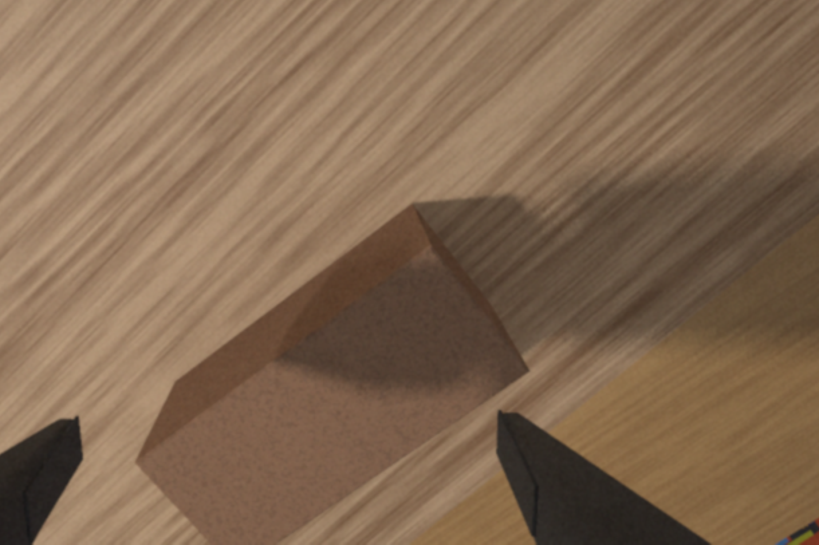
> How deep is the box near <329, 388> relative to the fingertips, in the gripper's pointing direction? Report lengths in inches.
2.2 inches.
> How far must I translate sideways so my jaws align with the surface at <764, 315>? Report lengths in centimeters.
Right: 17.3 centimeters.
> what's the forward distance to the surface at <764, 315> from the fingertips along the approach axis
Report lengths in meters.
0.113 meters.
